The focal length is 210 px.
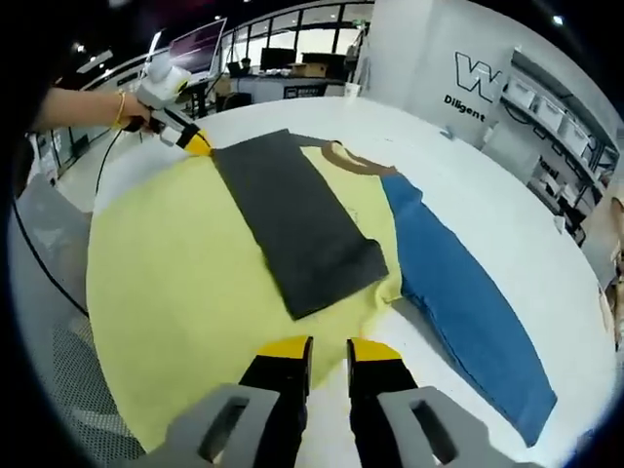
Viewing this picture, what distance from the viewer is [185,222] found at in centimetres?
19.3

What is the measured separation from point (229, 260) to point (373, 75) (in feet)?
9.078

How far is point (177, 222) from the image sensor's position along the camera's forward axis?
0.192m

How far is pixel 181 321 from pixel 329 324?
0.385 ft

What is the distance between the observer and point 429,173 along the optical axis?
1.144ft

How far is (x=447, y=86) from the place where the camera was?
1547 millimetres

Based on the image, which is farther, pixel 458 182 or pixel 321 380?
pixel 458 182

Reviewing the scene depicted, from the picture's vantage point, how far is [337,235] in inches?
7.72

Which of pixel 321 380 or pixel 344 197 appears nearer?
pixel 321 380

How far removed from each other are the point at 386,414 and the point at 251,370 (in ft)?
0.176

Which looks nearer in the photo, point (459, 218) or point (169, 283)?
point (169, 283)

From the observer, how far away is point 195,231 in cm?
18.7

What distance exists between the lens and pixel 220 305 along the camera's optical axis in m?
0.143

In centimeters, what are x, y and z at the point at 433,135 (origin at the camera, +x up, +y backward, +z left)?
(39.9, -60.4, -40.8)

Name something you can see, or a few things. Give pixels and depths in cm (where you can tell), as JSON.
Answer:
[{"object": "brown collar", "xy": [353, 161], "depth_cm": 31.0}, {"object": "blue sleeve", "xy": [468, 302], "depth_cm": 16.6}, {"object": "black cable", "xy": [44, 263]}]

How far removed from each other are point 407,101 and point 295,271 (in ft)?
8.702

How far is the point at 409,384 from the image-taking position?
0.203 ft

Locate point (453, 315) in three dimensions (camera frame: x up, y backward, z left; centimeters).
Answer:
(-6.7, -15.6, -12.3)
